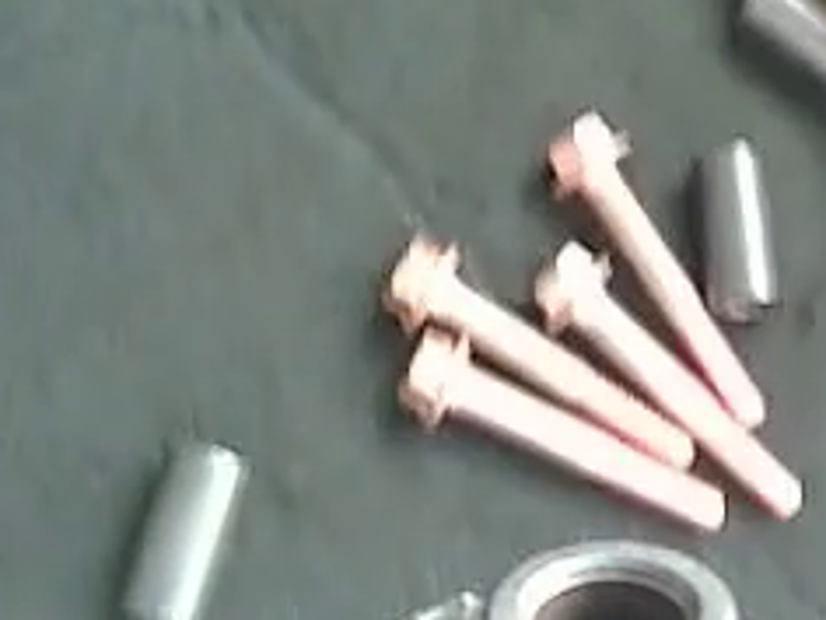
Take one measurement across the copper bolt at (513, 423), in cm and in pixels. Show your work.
True size ≈ 7.4 cm
Edge pixels: (411, 363), (679, 521)
Size in the image = √((679 − 411)² + (521 − 363)²) = 311 px
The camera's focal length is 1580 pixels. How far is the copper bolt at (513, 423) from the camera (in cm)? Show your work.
Depth = focal length × true size ÷ size in the image = 1580 × 7.4 ÷ 311 = 37.6 cm
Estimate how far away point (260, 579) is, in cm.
34.6
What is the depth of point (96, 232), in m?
0.355
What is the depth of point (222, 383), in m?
0.354
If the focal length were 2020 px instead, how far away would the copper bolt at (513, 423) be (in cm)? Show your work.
Depth = focal length × true size ÷ size in the image = 2020 × 7.4 ÷ 311 = 48.1 cm
